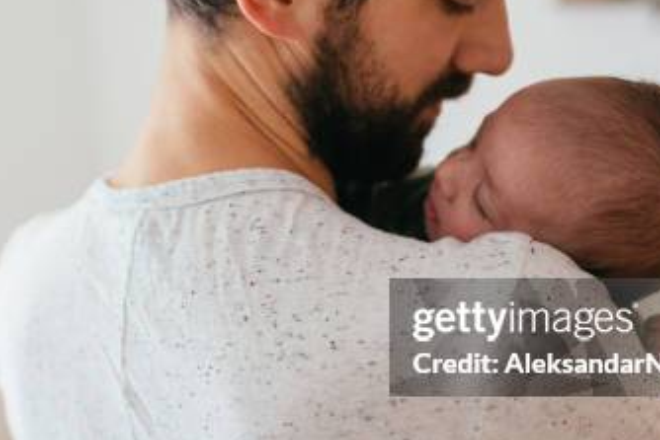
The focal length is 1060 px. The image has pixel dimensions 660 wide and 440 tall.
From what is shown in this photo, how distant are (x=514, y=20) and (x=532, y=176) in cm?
154

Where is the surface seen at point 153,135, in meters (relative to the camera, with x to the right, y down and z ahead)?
(-0.12, -0.06, 0.73)

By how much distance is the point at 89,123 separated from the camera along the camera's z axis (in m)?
2.62

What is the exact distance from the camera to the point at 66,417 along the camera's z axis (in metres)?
0.72

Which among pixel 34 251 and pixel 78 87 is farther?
pixel 78 87

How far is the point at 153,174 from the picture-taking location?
27.3 inches

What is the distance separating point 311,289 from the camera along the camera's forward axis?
1.99 feet

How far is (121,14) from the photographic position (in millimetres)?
2600

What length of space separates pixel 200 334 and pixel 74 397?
139 mm

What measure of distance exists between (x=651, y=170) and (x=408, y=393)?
0.27m

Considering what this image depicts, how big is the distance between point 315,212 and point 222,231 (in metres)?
0.06

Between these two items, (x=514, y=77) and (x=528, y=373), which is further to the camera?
(x=514, y=77)

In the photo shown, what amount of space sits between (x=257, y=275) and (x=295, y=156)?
0.16 metres

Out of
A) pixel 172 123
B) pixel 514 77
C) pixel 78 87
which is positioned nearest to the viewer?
pixel 172 123

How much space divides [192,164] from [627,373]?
295 millimetres

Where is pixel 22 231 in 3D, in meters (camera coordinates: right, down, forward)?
(-0.25, 0.01, 0.86)

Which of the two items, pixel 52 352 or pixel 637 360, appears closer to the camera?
pixel 637 360

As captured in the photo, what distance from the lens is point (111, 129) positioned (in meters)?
2.66

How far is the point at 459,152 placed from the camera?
0.83m

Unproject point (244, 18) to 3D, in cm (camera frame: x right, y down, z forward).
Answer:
(-6, -14, 73)

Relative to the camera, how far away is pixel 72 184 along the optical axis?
2.56 meters

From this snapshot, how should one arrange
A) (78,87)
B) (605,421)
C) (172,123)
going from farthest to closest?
(78,87) → (172,123) → (605,421)

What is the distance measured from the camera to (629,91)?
29.5 inches
